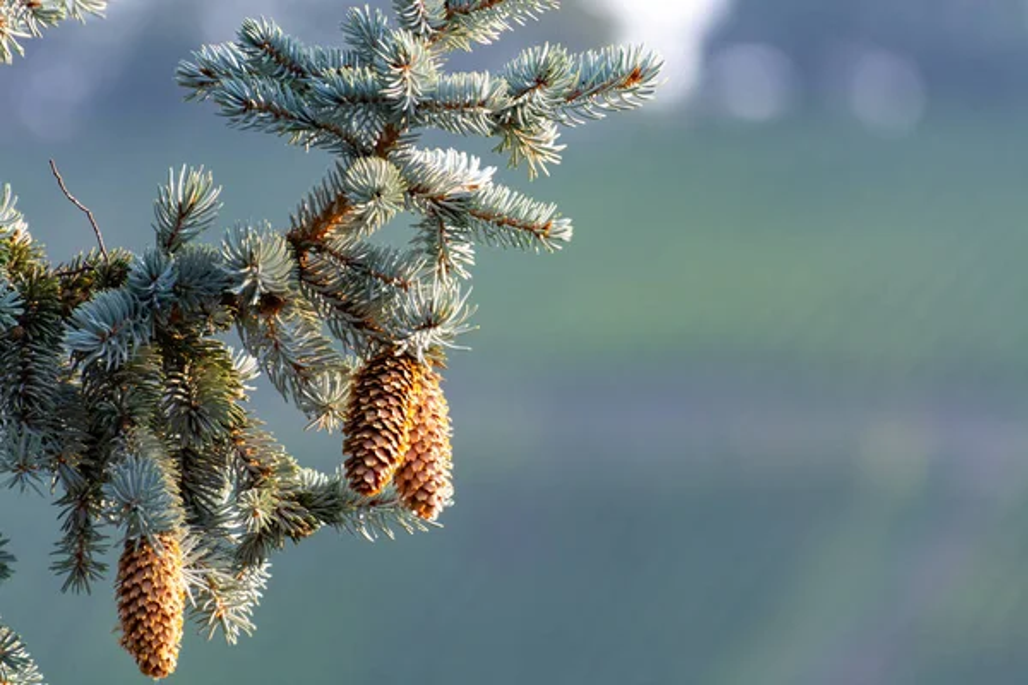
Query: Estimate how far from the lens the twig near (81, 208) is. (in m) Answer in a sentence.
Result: It's 0.907 m away.
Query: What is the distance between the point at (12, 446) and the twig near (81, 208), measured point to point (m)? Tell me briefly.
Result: About 0.133 m apart.
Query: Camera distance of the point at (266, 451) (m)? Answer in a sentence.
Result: That's 0.903 m.
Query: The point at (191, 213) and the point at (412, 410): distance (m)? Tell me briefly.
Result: Around 0.154 m, point to point.
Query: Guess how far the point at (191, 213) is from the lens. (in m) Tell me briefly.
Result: 0.859 m or so.
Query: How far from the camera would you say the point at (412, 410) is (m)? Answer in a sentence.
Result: That's 0.832 m.
